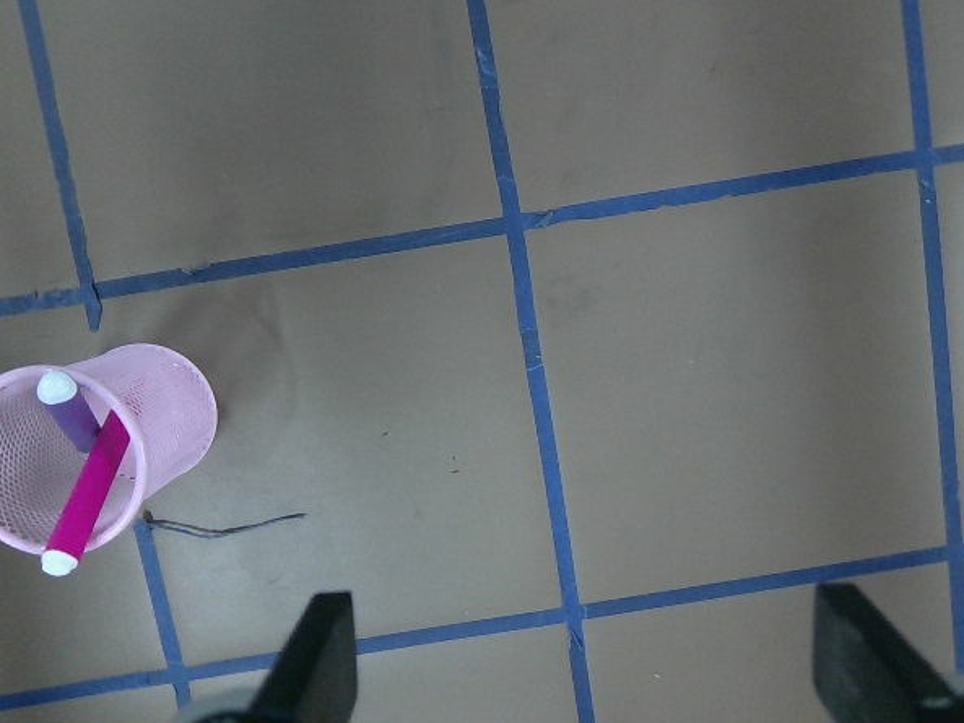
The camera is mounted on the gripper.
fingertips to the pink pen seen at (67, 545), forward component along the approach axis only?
162 millimeters.
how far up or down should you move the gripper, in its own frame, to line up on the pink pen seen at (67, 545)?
Down 53 millimeters.
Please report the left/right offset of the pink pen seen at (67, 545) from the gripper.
Left 211 millimeters.
